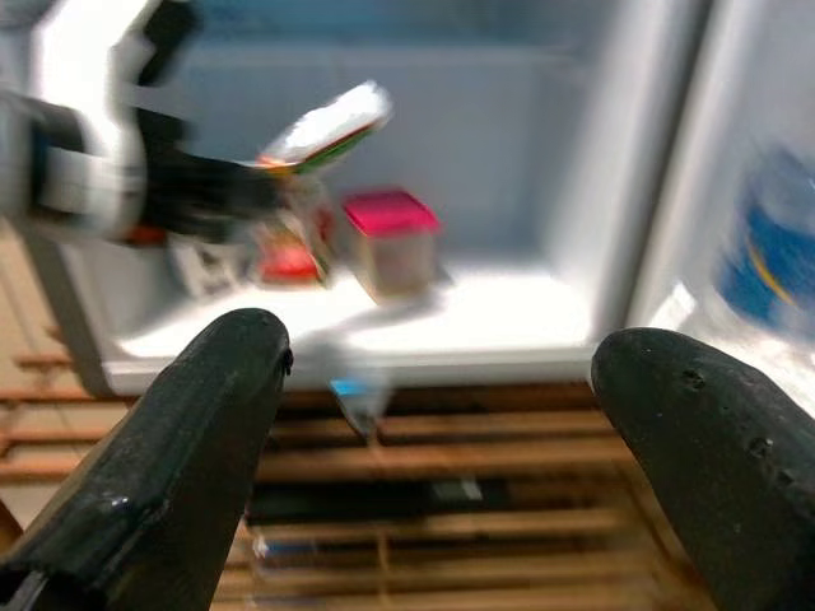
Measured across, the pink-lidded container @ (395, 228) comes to 7.3 centimeters.
